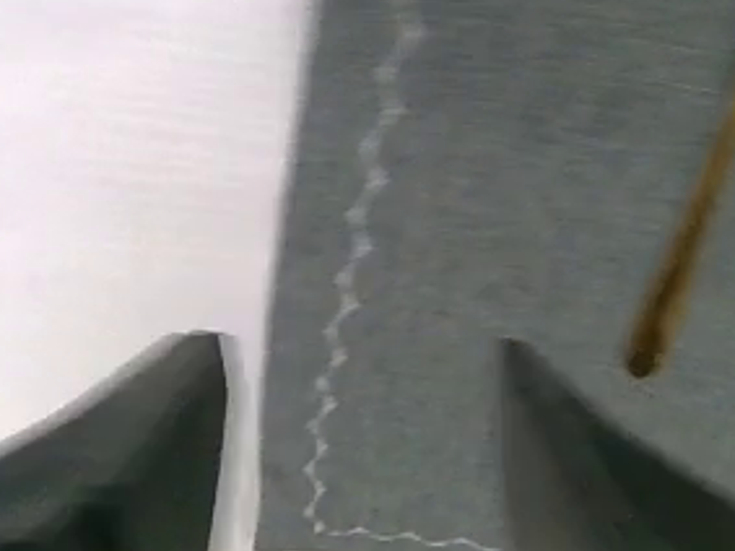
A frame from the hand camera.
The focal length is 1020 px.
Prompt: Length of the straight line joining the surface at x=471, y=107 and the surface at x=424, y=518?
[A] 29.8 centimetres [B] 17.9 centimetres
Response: B

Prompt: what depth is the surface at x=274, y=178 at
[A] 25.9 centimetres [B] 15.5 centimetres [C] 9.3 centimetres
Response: A

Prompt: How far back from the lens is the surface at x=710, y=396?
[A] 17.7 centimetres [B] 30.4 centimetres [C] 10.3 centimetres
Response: B

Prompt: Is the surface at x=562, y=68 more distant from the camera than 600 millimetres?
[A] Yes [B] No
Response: B

